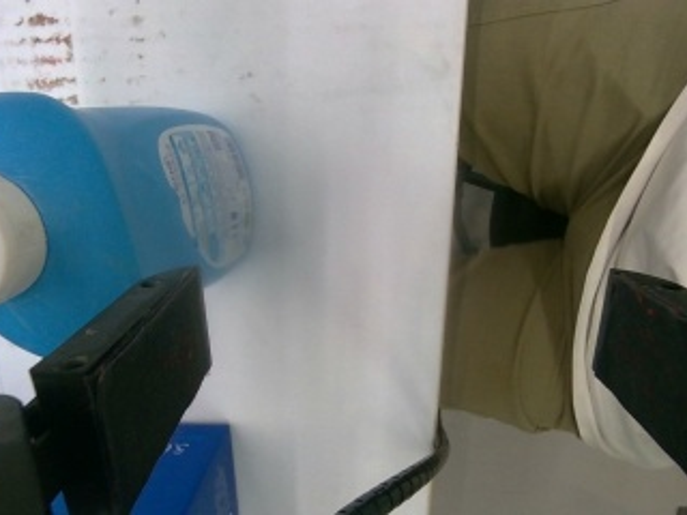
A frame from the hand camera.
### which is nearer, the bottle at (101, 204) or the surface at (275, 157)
bottle at (101, 204)

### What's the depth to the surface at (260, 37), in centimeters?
26.3

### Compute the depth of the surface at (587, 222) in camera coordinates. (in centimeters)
38.1

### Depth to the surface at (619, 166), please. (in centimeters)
36.0

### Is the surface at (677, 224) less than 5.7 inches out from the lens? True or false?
false

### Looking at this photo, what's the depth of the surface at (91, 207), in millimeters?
122

